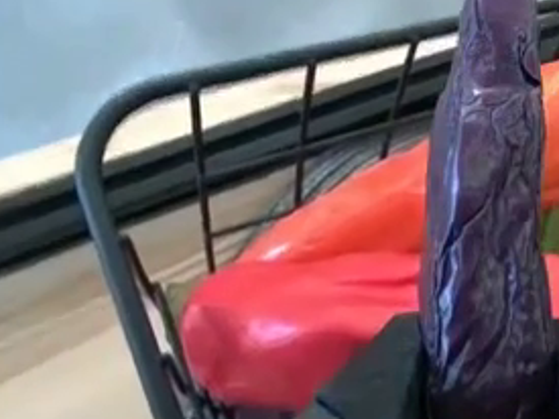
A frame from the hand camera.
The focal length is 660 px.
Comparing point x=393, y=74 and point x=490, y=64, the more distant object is point x=393, y=74.
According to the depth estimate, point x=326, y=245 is 17 cm from the camera.
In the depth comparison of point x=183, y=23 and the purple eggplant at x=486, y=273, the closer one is the purple eggplant at x=486, y=273.
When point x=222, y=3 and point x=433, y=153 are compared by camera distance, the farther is point x=222, y=3.
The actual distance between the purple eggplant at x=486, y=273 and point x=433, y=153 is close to 2 cm.
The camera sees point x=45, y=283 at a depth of 26 cm.
